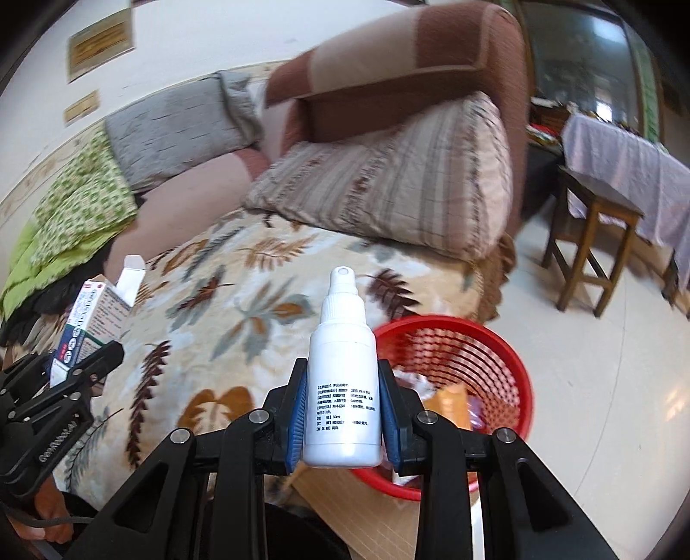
Depth comparison of the bottle @ <343, 413> and the grey quilt @ <180, 127>: the farther is the grey quilt.
The bottle @ <343, 413> measures 2.8 cm across.
Measured point to point, the grey quilt @ <180, 127> and the striped pillow @ <432, 179> are 88.0 cm apart.
